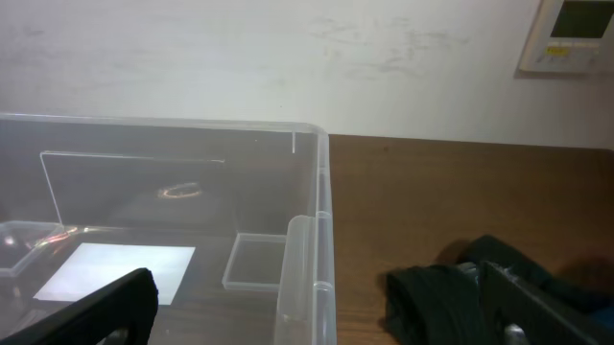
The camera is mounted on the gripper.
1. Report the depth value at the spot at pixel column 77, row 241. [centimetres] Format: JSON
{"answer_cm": 34.1}
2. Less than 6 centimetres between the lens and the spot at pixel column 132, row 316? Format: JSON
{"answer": false}
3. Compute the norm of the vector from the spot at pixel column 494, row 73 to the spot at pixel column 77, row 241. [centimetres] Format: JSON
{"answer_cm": 67.9}
